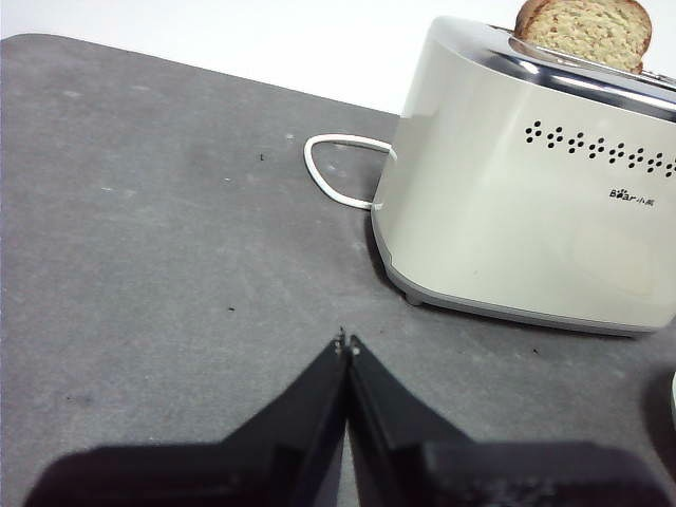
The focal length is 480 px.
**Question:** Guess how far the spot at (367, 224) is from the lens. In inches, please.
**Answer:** 17.9

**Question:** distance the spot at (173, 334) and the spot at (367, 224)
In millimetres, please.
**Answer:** 221

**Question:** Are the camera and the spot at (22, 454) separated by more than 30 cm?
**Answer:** no

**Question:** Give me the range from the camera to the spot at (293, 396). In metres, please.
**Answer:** 0.095

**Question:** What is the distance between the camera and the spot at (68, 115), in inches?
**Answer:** 19.2

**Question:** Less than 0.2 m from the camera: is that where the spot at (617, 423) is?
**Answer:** no

